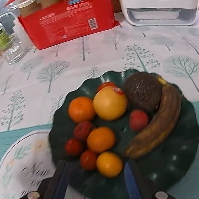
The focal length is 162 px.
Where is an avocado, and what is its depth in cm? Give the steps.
Position in the image: (143, 92)
Edges: (122, 87), (162, 96)
Apparent size = √((162 - 122)² + (96 - 87)²) = 41 px
Actual size ≈ 6.4 cm
Distance = focal length × actual size / apparent size = 162 × 6.4 / 41 = 25.3 cm
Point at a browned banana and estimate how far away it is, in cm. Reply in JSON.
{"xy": [159, 122], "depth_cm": 21.8}
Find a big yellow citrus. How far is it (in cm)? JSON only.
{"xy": [110, 103], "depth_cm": 24.1}
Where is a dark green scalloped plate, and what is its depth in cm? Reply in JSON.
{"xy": [175, 167], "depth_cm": 19.0}
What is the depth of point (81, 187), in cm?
20.8
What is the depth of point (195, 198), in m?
0.181
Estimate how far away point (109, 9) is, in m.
0.414
